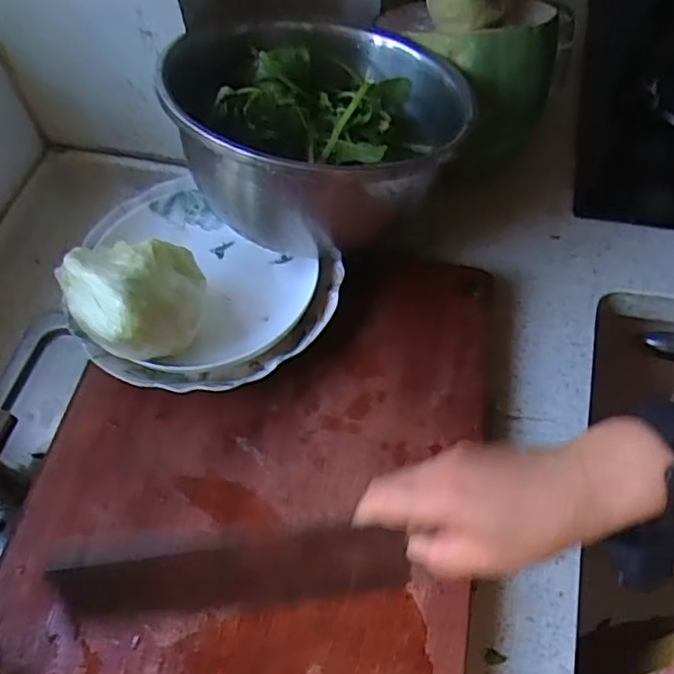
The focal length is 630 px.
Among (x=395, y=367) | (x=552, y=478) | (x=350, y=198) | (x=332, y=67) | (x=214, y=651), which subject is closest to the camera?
(x=552, y=478)

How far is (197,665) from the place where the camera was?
1.334ft

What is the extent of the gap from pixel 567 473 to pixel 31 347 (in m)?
0.501

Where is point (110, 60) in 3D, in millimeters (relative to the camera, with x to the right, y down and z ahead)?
(-203, -245, 597)

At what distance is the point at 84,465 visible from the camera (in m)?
0.492

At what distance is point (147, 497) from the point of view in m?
0.473

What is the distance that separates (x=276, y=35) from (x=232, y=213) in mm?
188

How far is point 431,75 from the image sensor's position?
23.06 inches

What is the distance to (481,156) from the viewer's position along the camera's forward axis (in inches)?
25.65

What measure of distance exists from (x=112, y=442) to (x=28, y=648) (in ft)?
0.516

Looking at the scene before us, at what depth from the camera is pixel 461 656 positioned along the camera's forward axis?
404mm

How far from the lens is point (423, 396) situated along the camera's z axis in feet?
1.699

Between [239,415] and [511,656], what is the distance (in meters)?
0.274

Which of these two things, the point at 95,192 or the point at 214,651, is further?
the point at 95,192

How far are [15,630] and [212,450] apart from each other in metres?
0.182

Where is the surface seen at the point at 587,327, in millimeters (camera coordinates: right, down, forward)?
(236, -7, 592)

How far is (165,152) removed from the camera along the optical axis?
672 millimetres

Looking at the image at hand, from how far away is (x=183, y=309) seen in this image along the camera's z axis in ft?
1.581

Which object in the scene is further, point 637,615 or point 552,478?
point 637,615

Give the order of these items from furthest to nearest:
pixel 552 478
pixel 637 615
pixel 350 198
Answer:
pixel 637 615 → pixel 350 198 → pixel 552 478

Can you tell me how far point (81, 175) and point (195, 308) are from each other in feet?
0.994

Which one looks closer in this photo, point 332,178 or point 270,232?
point 332,178

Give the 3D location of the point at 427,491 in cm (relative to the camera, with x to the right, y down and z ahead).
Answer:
(4.8, 8.2, 32.5)
